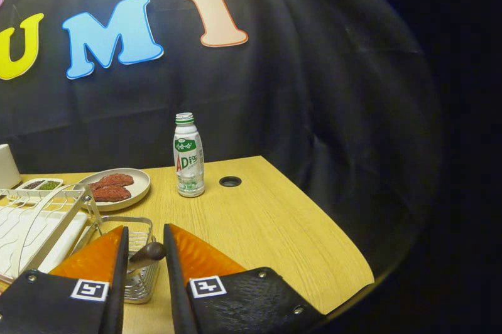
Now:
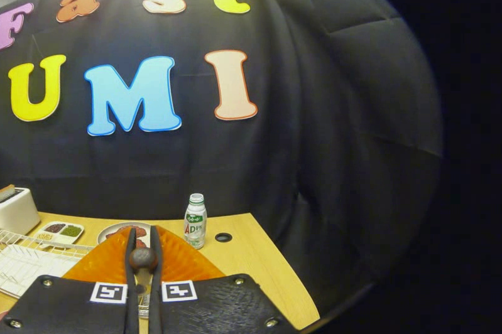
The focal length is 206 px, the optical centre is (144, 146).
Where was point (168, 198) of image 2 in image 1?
[159, 136]
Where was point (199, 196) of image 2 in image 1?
[187, 114]
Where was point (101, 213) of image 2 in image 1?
[85, 164]
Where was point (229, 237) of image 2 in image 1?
[238, 181]
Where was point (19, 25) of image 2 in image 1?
[0, 0]
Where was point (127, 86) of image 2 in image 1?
[104, 26]
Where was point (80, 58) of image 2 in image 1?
[58, 13]
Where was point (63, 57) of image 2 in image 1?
[41, 14]
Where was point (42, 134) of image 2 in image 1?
[23, 89]
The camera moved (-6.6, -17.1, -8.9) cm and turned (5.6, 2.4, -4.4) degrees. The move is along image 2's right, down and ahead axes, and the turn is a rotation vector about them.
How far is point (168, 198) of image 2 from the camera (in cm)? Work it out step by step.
Match in image 1: (159, 136)
Lens distortion: too large to triangulate
Estimated depth ≈ 72.5 cm
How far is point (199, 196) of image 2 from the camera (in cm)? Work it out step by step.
Match in image 1: (187, 114)
Lens distortion: too large to triangulate
Estimated depth ≈ 48.5 cm
